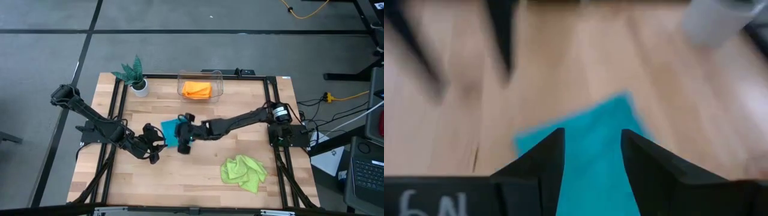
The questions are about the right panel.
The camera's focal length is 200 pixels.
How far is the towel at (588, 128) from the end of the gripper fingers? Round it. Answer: 0.13 meters
